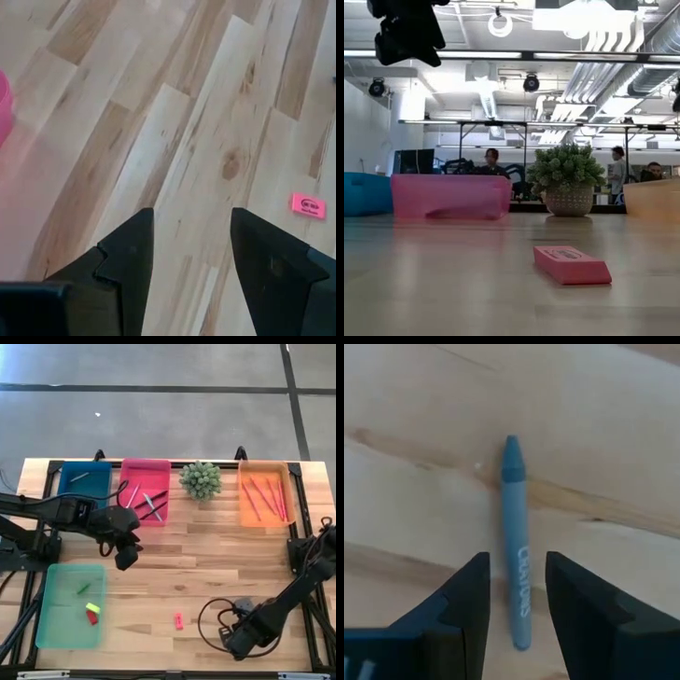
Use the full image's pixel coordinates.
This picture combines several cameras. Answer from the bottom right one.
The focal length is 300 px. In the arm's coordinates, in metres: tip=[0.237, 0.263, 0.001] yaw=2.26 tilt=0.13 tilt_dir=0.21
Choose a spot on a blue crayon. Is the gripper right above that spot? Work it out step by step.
Blue crayon: pixel (514, 540)
Going straight down, the gripper lands at: (522, 561)
Gap right in the image ≈ -0.002 m
Gap up in the image ≈ 0.008 m
Image right, in the arm's axes = (cos(yaw), sin(yaw)) = (cos(2.26), sin(2.26)) = (-0.636, 0.772)
Image up, in the arm's axes = (-sin(yaw), cos(yaw)) = (-0.772, -0.636)
Move = gap right × image right + gap up × image up = -0.002 × (-0.636, 0.772) + 0.008 × (-0.772, -0.636) = (-0.005, -0.007) m
New position = tip + move = (0.237, 0.263) + (-0.005, -0.007) = (0.232, 0.256) m
Length of the move = √((-0.005)² + (-0.007)²) = 0.009 m
Lined up (within 0.02 m)? 0.009 < 0.02, so yes
